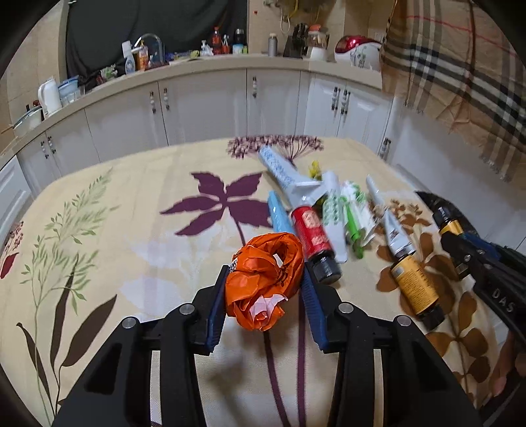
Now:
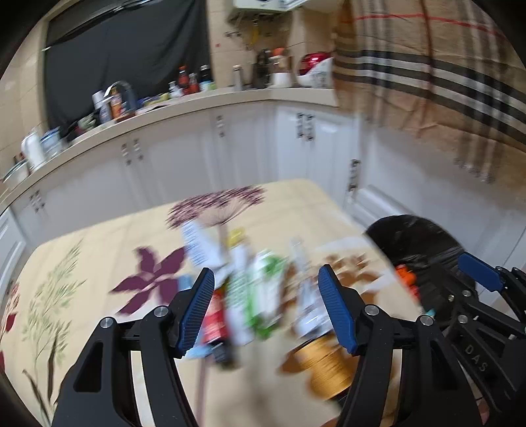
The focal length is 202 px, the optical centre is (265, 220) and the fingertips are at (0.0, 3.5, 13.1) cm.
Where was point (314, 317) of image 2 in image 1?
[399, 239]
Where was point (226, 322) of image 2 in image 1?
[328, 236]
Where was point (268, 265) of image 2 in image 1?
[356, 192]
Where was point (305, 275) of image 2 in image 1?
[383, 208]
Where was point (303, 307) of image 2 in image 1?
[390, 231]
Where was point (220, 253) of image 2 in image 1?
[306, 178]
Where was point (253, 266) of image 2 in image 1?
[347, 190]
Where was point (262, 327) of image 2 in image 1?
[360, 244]
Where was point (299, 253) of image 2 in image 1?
[376, 190]
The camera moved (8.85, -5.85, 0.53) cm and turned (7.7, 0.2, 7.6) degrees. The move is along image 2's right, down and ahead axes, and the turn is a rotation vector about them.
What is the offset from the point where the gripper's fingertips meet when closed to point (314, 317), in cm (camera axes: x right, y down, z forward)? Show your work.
In image 1: (399, 239)
Lens distortion: too large to triangulate
Depth ≈ 15.0 cm
Right of the camera ≈ 4.0 cm
Down from the camera ≈ 8.1 cm
Offset = (right, down, depth) - fingertips = (4.0, 8.1, 15.0) - (0.0, 3.5, 13.1) = (4.0, 4.6, 1.9) cm
Would closing now pinch that exact spot? no
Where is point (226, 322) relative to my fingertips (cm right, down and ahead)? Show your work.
In image 1: (328, 236)
Lens distortion: noticeable, but triangulation still works here
Without the rotation = (328, 236) rotated by (-7.7, -0.2, -7.6) degrees = (332, 255)
Disparity in x = 332 - 226 = 106 px
Pixels from centre = 332 - 265 = 67 px
Depth = (focal length * move right - pixels from centre * move ahead) / disparity = (202 * 8.85 - 67 * 0.53) / 106 = (1787.7 - 35.51) / 106 = 1752.19 / 106 = 16.5 cm
Right of the camera ≈ -3.6 cm
Down from the camera ≈ 9.3 cm
Offset = (right, down, depth) - fingertips = (-3.6, 9.3, 16.5) - (0.0, 3.5, 13.1) = (-3.6, 5.8, 3.4) cm
Would closing now pinch that exact spot? no
